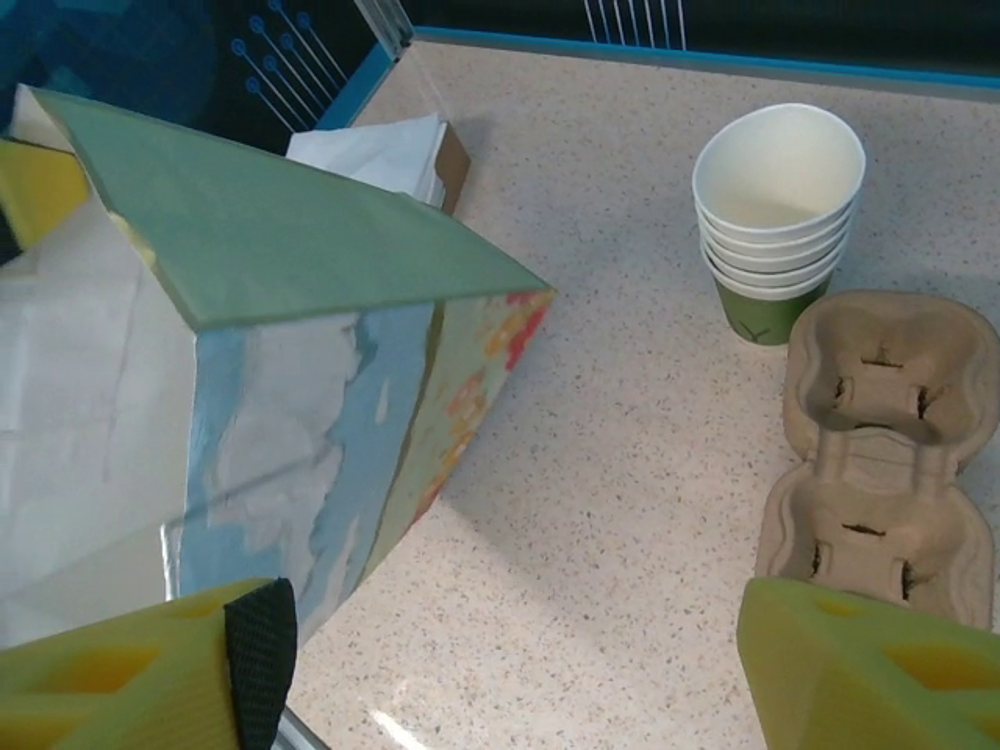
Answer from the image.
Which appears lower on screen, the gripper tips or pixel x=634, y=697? pixel x=634, y=697
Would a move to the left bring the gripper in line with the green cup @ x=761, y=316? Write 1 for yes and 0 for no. 0
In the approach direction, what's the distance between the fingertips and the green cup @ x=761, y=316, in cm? 32.6 centimetres
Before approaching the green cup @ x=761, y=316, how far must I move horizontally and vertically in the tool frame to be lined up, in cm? right 17.4 centimetres and down 7.2 centimetres
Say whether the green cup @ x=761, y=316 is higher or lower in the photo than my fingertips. higher
